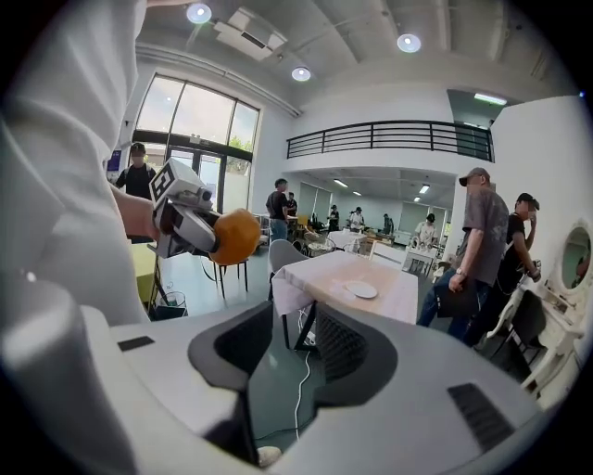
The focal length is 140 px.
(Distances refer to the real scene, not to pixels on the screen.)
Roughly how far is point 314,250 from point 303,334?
1.58m

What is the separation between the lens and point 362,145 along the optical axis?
3257mm

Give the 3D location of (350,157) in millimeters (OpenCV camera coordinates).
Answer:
(1520, -2195, 3459)

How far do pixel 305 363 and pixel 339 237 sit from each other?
84.82 inches

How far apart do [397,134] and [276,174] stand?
405.3cm

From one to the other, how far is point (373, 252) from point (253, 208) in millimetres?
4130

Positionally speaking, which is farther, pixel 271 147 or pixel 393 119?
pixel 271 147

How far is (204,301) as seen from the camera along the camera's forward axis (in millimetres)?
1334

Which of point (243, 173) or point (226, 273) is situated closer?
point (226, 273)

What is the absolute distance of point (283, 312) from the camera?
872mm

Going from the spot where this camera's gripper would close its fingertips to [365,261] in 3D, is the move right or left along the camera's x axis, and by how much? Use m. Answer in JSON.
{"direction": "right", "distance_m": 0.571}

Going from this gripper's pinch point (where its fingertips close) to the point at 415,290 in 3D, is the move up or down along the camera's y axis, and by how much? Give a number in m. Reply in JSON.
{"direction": "down", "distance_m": 0.264}

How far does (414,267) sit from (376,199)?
4.12 meters

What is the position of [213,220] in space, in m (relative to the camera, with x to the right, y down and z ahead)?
(-0.155, -0.029, 0.240)

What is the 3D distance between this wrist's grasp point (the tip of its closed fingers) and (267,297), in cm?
170.7

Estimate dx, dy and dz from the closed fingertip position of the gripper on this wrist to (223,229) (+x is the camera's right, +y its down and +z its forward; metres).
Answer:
(-0.088, -0.061, 0.065)

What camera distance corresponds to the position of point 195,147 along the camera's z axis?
9.546 feet

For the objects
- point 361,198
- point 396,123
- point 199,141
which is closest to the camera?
point 396,123

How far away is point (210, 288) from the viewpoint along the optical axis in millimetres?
1583

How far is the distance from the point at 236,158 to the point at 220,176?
31.41 inches

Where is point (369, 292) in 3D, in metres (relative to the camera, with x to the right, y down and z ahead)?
(0.352, 0.274, 0.602)

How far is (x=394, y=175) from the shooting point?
3.44 m

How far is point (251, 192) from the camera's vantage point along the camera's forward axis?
14.667 feet

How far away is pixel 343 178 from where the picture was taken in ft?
16.80

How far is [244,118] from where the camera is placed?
364.5 cm

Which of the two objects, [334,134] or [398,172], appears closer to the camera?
[398,172]

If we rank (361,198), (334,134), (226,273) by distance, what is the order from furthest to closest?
(361,198)
(334,134)
(226,273)
